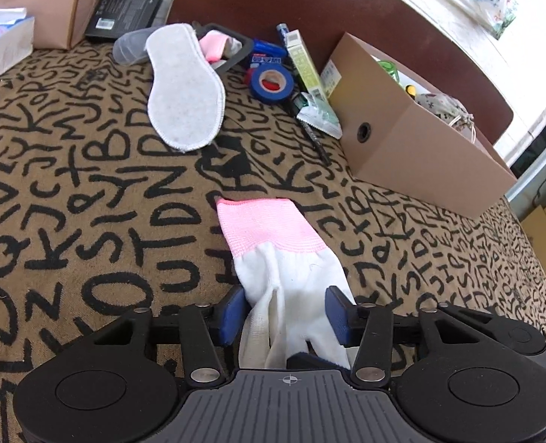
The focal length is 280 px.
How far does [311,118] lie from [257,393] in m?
0.33

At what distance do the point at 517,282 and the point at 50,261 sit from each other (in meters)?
0.65

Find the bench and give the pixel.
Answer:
(69,196)

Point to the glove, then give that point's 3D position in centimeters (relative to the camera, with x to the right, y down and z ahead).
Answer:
(276, 256), at (0.2, 2.0, 15.7)

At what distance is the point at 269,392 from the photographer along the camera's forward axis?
5.4cm

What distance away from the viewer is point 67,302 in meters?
0.12

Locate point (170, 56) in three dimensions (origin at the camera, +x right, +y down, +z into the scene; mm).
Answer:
(-122, -192, 272)

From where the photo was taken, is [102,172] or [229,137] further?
[229,137]

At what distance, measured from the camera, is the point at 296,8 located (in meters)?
0.37

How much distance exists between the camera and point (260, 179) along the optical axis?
235 mm

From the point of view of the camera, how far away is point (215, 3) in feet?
1.14

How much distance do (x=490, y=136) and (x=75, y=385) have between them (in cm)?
90.2

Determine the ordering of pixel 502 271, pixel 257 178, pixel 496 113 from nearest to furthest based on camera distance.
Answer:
1. pixel 257 178
2. pixel 502 271
3. pixel 496 113

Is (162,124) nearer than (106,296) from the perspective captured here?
No

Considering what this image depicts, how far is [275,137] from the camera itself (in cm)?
29.9

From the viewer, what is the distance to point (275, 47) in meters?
0.38

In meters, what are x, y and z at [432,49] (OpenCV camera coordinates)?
(0.315, -0.351, 0.423)

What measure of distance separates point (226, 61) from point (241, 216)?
205 millimetres

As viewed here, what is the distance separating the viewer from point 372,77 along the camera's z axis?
12.16 inches
